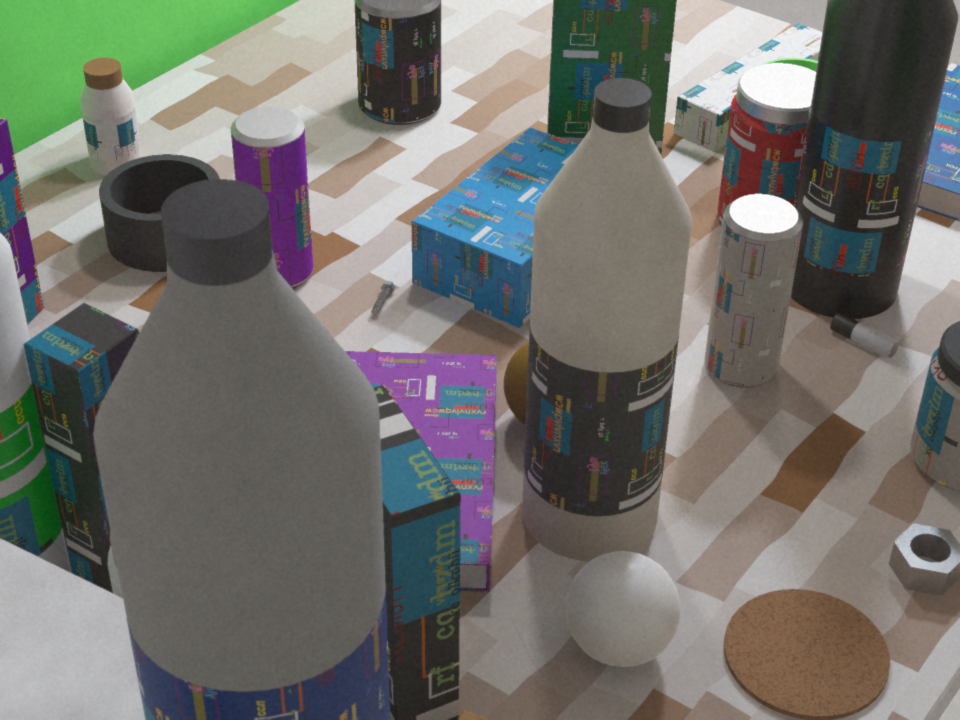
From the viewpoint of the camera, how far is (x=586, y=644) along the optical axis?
928 millimetres

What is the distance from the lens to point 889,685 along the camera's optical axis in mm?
947

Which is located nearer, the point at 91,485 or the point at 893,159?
the point at 91,485

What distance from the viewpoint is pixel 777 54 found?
4.764 feet

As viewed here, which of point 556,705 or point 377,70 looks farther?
point 377,70

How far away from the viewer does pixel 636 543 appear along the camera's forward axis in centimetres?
102.3

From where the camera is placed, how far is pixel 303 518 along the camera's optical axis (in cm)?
47.8

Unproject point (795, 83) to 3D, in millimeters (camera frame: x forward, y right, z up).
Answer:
(1239, 241, 211)

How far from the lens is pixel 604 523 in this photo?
3.277 ft

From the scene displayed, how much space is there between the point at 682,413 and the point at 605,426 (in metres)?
0.195

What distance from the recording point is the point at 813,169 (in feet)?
3.811

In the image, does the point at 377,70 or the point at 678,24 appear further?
the point at 678,24

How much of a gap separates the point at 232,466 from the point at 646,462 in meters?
0.542

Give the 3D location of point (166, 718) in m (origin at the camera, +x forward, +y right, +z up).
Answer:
(0.544, -0.105, -0.120)

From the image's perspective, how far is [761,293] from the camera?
1095mm

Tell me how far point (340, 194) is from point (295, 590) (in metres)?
0.868

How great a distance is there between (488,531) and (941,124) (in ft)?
2.054
